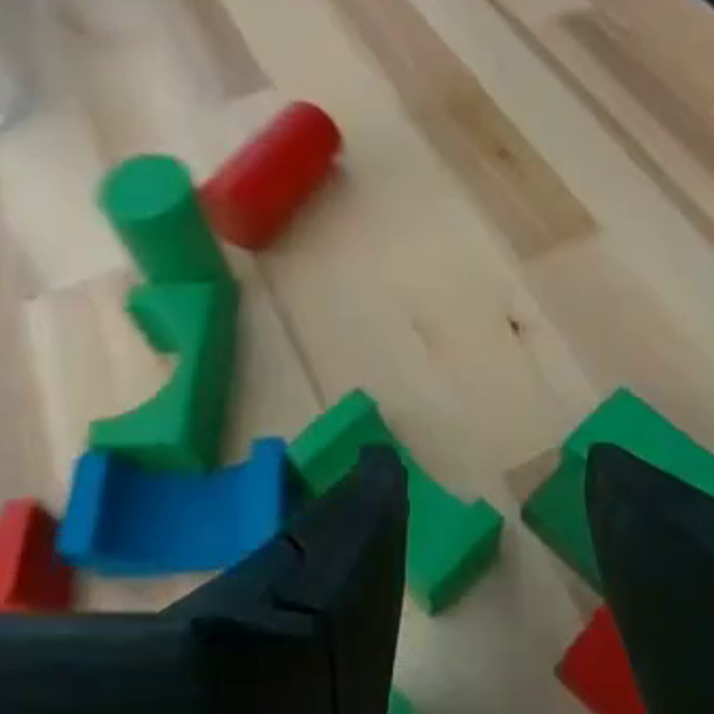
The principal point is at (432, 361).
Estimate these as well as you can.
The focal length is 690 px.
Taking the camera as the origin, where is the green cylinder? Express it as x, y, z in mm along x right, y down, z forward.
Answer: (-89, -51, 211)
